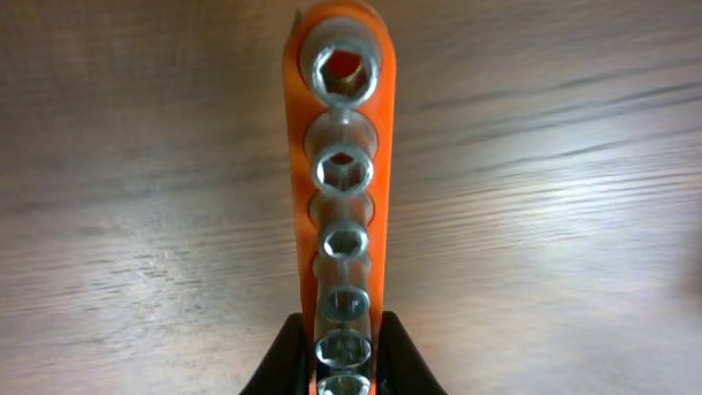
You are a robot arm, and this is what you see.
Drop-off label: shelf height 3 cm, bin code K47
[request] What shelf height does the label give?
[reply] The label gives a shelf height of 3 cm.
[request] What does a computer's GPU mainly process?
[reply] Graphics and parallel calculations
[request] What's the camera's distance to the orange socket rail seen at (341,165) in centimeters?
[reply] 5.8 cm
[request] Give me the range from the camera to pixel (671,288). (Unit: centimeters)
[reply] 13.7 cm
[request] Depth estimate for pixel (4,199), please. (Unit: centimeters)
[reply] 9.2 cm
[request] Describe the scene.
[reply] An orange holder with a row of shiny metal sockets stands out against a blurry wooden surface. The dark tips of a gripper are visible at the bottom edge, on either side of the holder.
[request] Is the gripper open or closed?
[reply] The gripper looks nearly closed, with its dark tips on either side of the orange holder.
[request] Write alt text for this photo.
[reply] A row of metal sockets in an orange holder above a worn wooden surface, with dark gripper tips at the bottom.
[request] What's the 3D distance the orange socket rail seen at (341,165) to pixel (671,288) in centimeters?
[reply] 14.8 cm
